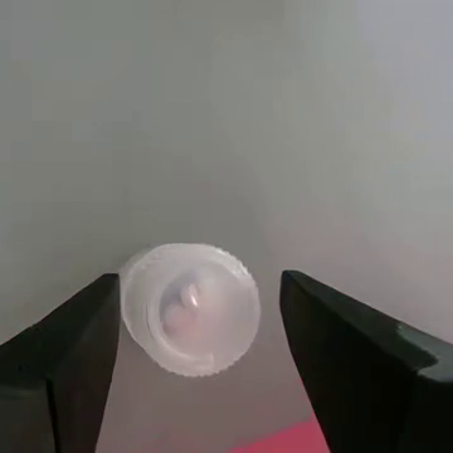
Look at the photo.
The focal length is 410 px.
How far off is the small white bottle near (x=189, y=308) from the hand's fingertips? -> 0.018 meters
